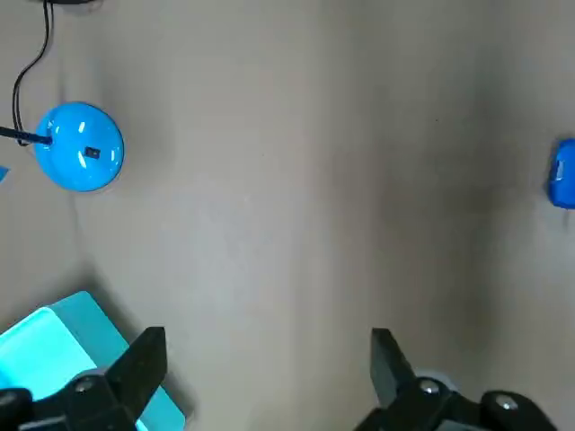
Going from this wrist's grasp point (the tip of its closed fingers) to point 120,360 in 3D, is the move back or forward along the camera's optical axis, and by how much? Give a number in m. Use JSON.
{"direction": "back", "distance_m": 0.043}

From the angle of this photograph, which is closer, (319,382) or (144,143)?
(144,143)

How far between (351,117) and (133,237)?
1.366 feet

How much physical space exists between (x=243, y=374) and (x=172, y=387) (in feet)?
0.44

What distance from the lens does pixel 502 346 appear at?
2.027 ft

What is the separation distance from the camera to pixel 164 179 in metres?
0.58

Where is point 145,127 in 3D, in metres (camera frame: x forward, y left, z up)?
(0.566, 0.235, 0.151)

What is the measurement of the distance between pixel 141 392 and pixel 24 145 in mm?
616

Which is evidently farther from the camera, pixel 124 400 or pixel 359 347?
pixel 359 347

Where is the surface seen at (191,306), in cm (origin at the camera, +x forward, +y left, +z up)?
(60.8, 17.0, -15.1)

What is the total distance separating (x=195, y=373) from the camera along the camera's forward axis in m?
0.62

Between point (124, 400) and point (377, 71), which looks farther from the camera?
point (377, 71)

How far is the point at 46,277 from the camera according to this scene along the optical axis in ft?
1.97

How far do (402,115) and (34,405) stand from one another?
1.896 ft

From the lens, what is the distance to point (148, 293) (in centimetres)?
60.4

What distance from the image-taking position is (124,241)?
59.1 centimetres

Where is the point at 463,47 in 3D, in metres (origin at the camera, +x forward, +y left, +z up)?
(0.550, -0.277, 0.277)

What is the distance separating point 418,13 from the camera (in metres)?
0.54

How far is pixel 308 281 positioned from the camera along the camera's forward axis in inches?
23.69

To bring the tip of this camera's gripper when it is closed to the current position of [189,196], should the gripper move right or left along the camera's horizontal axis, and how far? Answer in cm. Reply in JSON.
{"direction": "left", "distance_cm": 15.8}

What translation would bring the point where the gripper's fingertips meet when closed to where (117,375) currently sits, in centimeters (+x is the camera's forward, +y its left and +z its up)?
(-4.9, 4.5, 0.2)

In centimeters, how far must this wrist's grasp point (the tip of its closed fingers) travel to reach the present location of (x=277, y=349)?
49.6

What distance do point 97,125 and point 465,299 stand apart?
2.233 feet

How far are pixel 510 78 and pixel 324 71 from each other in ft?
0.99

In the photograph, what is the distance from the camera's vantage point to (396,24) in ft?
1.79
